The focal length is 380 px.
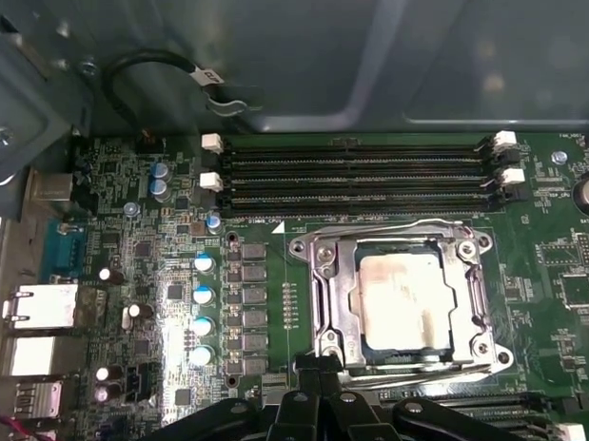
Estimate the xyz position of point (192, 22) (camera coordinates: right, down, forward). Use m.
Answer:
(-0.038, -0.073, 0.139)

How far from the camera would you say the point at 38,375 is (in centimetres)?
14.4

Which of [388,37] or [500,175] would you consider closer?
[388,37]

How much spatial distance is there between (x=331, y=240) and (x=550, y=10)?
12.4 centimetres

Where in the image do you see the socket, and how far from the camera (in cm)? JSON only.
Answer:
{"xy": [402, 305], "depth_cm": 17.4}

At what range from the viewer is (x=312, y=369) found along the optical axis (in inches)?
6.18

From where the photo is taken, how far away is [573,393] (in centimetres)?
17.3

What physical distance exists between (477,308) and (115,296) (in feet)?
0.563

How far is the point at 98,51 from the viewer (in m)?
0.144

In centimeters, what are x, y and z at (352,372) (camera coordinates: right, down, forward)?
(2.6, 6.9, 16.9)

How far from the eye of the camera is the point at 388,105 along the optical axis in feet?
0.617

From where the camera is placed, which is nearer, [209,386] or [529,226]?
[209,386]

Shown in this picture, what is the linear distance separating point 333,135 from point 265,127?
37mm

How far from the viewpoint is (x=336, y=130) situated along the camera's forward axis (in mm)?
207

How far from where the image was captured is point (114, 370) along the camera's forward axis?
0.525 feet

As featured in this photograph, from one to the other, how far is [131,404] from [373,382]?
10.8 centimetres

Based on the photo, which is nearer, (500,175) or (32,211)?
(32,211)

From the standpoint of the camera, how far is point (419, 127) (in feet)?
0.678
